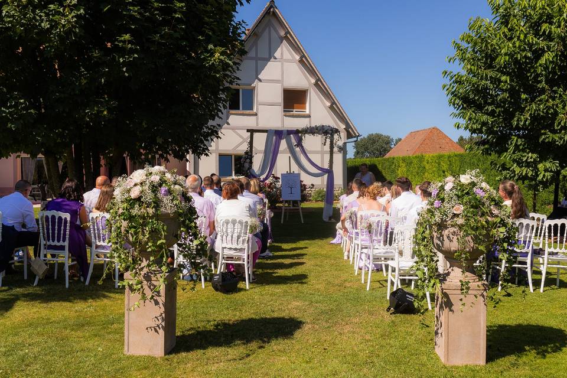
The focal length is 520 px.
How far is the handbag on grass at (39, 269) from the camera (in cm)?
716.0
